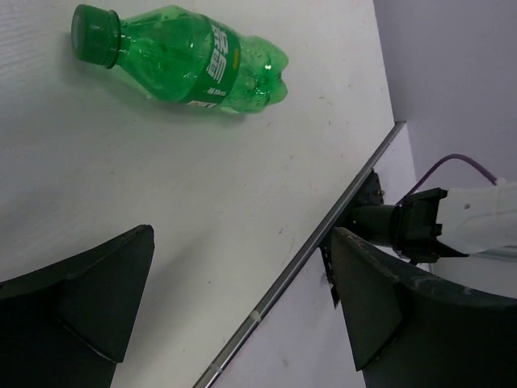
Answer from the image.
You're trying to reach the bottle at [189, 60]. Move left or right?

Left

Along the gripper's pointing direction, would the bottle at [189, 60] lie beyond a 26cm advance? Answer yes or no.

No

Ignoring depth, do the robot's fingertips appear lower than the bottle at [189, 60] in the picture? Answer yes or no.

Yes

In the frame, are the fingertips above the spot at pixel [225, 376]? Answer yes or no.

Yes

